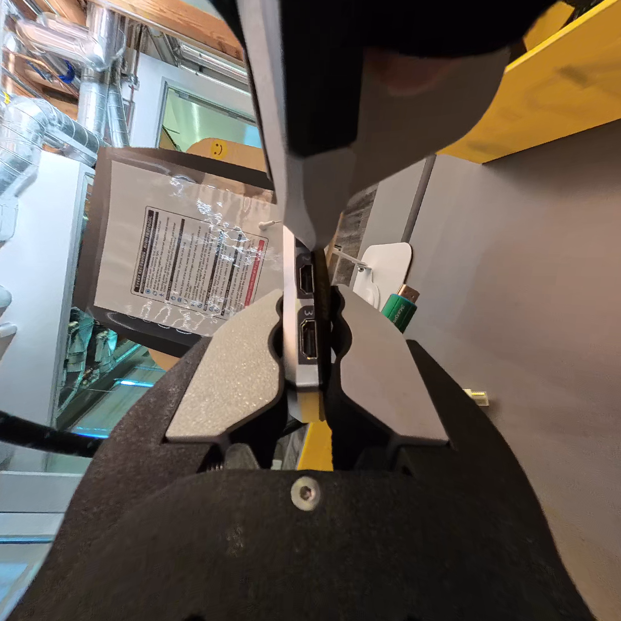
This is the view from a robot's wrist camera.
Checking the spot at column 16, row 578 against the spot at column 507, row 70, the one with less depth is the spot at column 507, row 70.
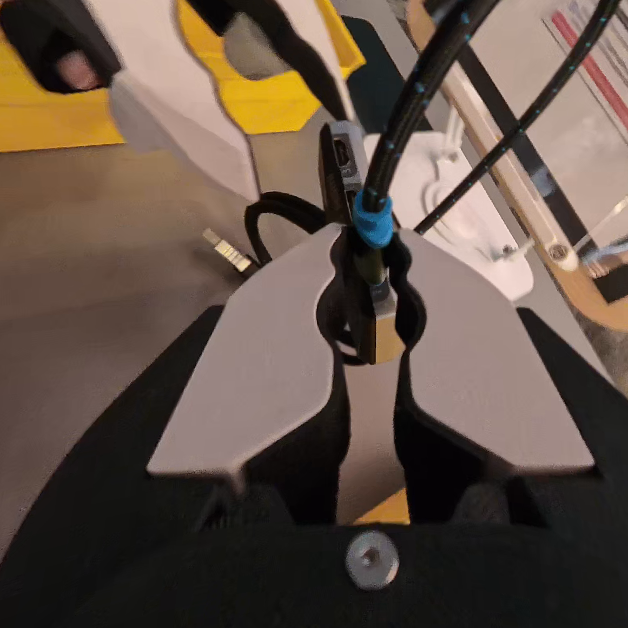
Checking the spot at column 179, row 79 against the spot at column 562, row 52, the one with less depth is the spot at column 179, row 79.
